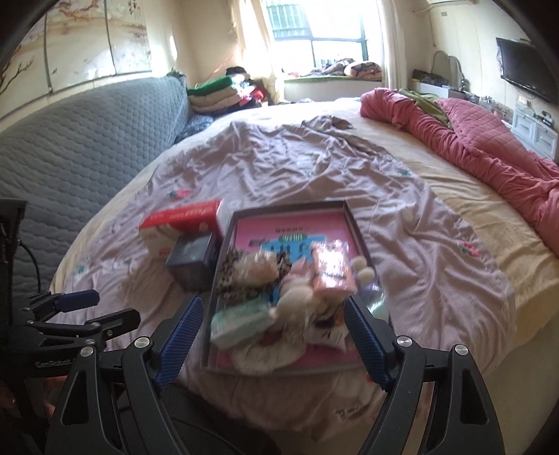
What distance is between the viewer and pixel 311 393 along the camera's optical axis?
208 mm

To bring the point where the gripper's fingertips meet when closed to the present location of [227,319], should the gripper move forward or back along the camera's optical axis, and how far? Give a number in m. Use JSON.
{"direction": "forward", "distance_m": 0.104}

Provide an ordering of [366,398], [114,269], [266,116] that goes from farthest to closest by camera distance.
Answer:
[266,116], [114,269], [366,398]

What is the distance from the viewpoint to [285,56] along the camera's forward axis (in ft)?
8.045

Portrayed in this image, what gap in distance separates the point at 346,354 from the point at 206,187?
56.0cm

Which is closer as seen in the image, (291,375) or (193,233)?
(291,375)

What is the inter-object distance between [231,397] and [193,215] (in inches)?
11.47

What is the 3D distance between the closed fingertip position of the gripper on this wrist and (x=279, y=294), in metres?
0.111

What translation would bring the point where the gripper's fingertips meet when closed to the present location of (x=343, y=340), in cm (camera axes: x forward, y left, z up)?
(8.2, -7.4, -7.3)

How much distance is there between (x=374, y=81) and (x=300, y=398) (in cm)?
332.2

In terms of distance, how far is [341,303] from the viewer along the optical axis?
9.36 inches

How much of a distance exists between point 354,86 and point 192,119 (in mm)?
2191

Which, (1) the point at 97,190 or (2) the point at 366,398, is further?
(1) the point at 97,190

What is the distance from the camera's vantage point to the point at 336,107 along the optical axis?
1.291m

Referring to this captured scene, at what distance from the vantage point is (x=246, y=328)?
223 mm

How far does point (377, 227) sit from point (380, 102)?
0.903 m

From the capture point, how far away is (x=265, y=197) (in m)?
0.500

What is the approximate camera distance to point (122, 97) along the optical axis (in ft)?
2.556

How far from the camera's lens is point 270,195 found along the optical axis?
506 mm

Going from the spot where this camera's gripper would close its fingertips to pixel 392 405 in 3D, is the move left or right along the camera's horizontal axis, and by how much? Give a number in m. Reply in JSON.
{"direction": "right", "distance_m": 0.034}

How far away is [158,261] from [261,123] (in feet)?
3.439

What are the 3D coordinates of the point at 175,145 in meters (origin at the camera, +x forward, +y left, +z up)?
(1.137, 0.612, 0.579)

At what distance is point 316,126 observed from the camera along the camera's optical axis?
78.1 centimetres

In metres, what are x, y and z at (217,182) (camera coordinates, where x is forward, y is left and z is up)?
(0.587, 0.164, 0.164)

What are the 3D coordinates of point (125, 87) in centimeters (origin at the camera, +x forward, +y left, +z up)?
(79.7, 89.0, 90.2)

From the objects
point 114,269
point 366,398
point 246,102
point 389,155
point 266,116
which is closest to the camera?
point 366,398

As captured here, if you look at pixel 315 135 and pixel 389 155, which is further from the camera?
pixel 315 135
